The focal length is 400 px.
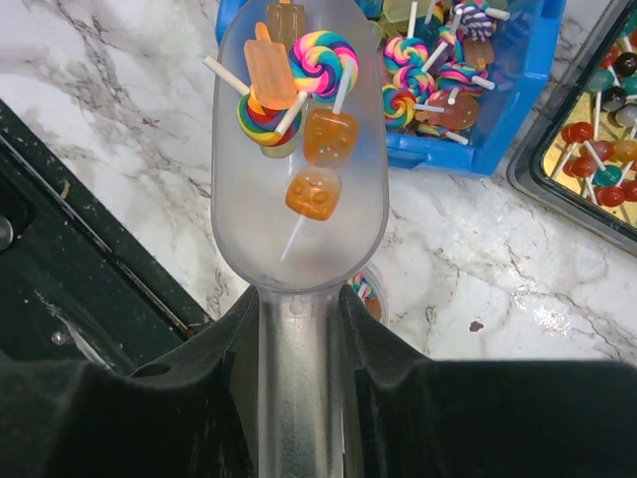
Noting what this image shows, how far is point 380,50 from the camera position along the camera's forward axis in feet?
0.814

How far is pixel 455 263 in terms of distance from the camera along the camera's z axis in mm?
285

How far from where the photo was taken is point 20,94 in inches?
12.90

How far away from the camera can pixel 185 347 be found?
8.9cm

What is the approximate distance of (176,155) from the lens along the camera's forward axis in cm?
31.1

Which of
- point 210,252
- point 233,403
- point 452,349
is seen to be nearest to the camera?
point 233,403

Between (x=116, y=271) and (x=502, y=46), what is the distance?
315 millimetres

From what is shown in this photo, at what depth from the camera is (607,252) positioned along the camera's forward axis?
0.270m

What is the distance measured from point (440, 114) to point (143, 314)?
26.9 centimetres

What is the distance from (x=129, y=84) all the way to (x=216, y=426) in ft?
1.048

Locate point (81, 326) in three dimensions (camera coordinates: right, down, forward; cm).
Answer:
(-19.7, 7.3, 32.9)

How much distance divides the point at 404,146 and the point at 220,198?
0.136 meters

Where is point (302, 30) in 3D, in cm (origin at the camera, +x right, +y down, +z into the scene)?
(-0.6, -7.3, 14.0)

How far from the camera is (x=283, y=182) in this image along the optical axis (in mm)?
129

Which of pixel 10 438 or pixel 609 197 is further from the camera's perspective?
pixel 609 197

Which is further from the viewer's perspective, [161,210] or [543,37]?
[161,210]

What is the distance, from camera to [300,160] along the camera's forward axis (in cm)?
13.1

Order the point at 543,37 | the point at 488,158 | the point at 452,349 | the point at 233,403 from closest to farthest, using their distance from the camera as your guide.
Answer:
the point at 233,403, the point at 543,37, the point at 488,158, the point at 452,349

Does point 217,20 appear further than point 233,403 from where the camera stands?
Yes

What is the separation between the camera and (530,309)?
0.915 ft

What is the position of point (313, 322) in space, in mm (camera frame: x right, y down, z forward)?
(-2, 25, 120)

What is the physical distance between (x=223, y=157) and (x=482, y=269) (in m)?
0.215

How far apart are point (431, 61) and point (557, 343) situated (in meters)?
0.210
